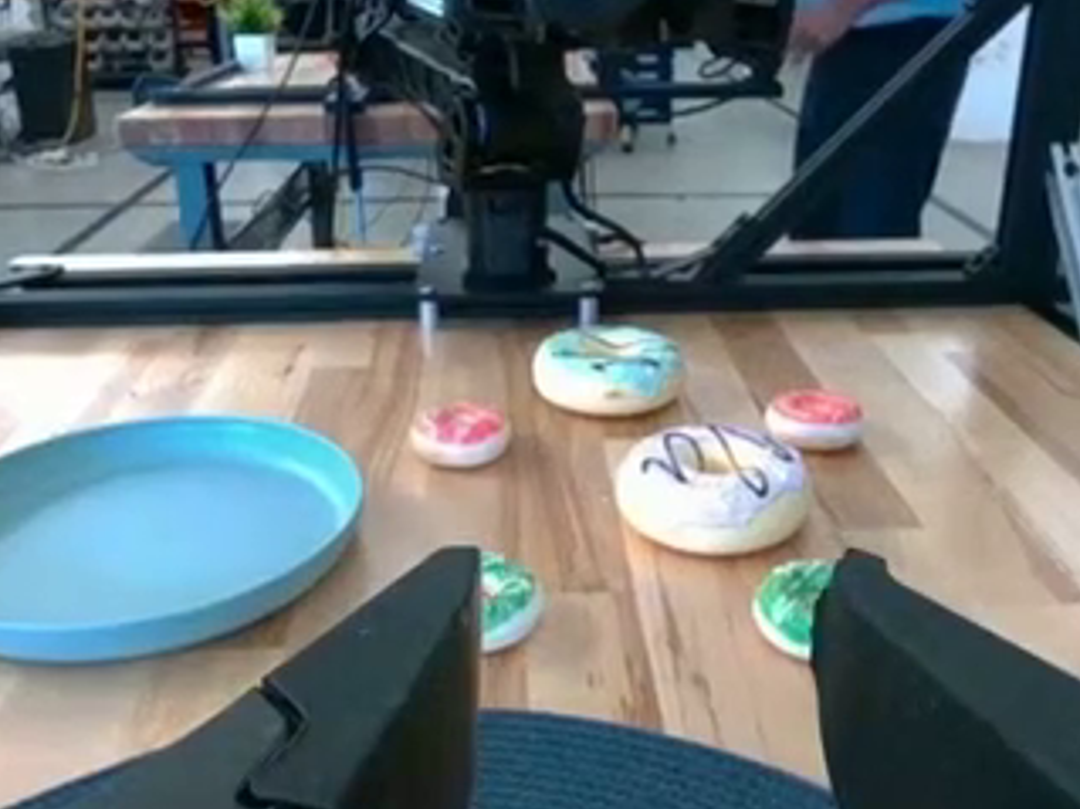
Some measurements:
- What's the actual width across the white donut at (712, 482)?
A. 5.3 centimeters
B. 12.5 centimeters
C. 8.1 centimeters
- C. 8.1 centimeters
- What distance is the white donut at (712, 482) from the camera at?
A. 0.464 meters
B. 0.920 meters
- A. 0.464 meters
